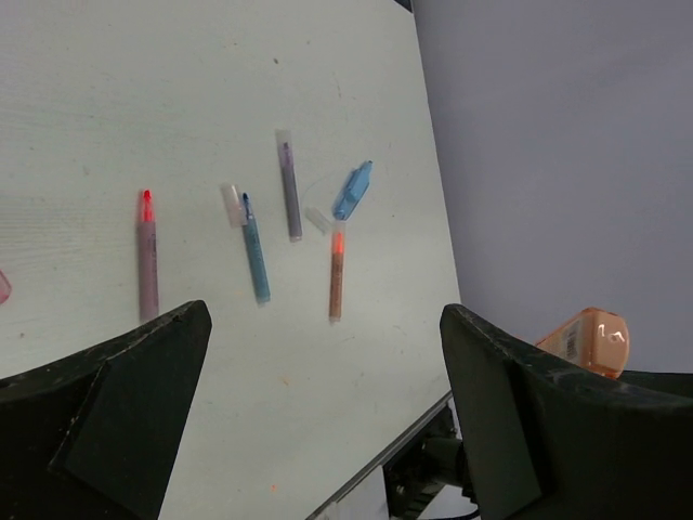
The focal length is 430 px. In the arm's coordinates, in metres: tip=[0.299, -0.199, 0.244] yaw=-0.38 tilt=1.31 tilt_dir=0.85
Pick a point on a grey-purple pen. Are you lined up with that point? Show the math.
Grey-purple pen: at (285, 151)
Where the gripper would land, going straight down: (76, 341)
Offset right in the image ≈ 0.168 m
Offset up in the image ≈ 0.213 m
Image right, in the arm's axes = (cos(yaw), sin(yaw)) = (cos(-0.38), sin(-0.38)) = (0.929, -0.371)
Image up, in the arm's axes = (-sin(yaw), cos(yaw)) = (0.371, 0.929)
Move = offset right × image right + offset up × image up = 0.168 × (0.929, -0.371) + 0.213 × (0.371, 0.929) = (0.235, 0.136) m
Target = tip + move = (0.299, -0.199) + (0.235, 0.136) = (0.534, -0.063) m
Length of the move = √(0.235² + 0.136²) = 0.272 m
Lined up (within 0.02 m)? 0.272 ≥ 0.02, so no
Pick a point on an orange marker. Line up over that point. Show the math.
Orange marker: at (340, 226)
Where the gripper would land, going straight down: (76, 341)
Offset right in the image ≈ 0.272 m
Offset up in the image ≈ 0.157 m
Image right, in the arm's axes = (cos(yaw), sin(yaw)) = (cos(-0.38), sin(-0.38)) = (0.929, -0.371)
Image up, in the arm's axes = (-sin(yaw), cos(yaw)) = (0.371, 0.929)
Move = offset right × image right + offset up × image up = 0.272 × (0.929, -0.371) + 0.157 × (0.371, 0.929) = (0.311, 0.045) m
Target = tip + move = (0.299, -0.199) + (0.311, 0.045) = (0.610, -0.154) m
Length of the move = √(0.311² + 0.045²) = 0.314 m
Lined up before the move (within 0.02 m)? 0.314 ≥ 0.02, so no
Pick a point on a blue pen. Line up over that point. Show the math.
Blue pen: at (251, 237)
Where the gripper would land, going straight down: (76, 341)
Offset right in the image ≈ 0.134 m
Offset up in the image ≈ 0.106 m
Image right, in the arm's axes = (cos(yaw), sin(yaw)) = (cos(-0.38), sin(-0.38)) = (0.929, -0.371)
Image up, in the arm's axes = (-sin(yaw), cos(yaw)) = (0.371, 0.929)
Move = offset right × image right + offset up × image up = 0.134 × (0.929, -0.371) + 0.106 × (0.371, 0.929) = (0.164, 0.049) m
Target = tip + move = (0.299, -0.199) + (0.164, 0.049) = (0.463, -0.150) m
Length of the move = √(0.164² + 0.049²) = 0.171 m
Lined up before the move (within 0.02 m)? 0.171 ≥ 0.02, so no
